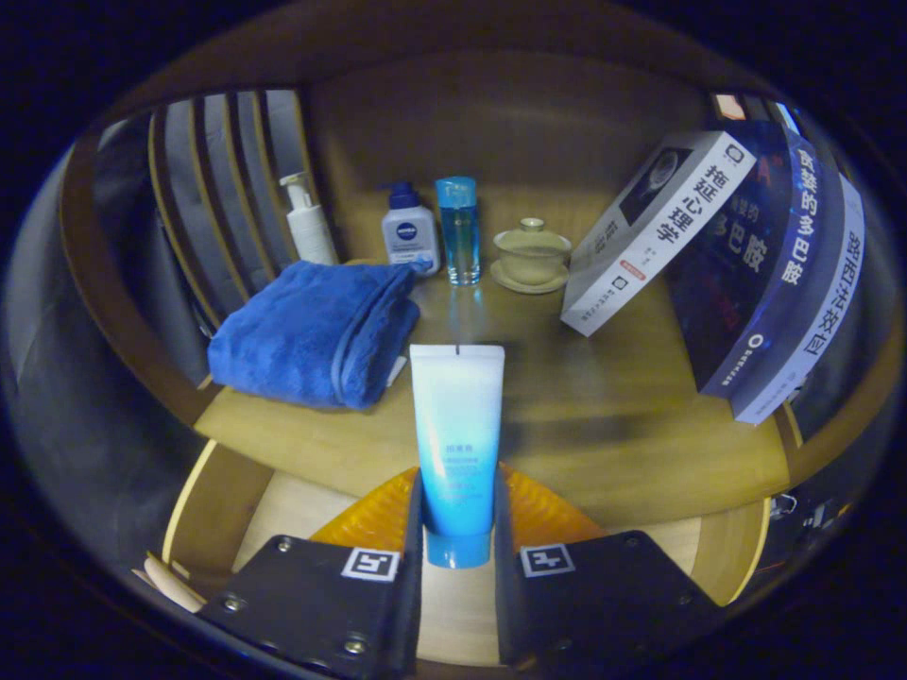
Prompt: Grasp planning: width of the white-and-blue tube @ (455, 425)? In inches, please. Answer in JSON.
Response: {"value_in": 1.3}

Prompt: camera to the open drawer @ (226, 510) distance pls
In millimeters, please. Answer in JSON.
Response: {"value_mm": 206}

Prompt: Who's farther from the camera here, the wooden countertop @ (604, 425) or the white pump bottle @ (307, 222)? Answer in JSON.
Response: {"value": "white pump bottle"}

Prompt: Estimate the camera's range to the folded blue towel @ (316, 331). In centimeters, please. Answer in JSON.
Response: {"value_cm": 20.0}

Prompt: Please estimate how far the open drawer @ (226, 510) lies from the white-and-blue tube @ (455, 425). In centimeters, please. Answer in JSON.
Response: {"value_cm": 29.8}

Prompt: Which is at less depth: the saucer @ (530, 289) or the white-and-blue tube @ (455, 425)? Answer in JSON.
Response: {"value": "white-and-blue tube"}

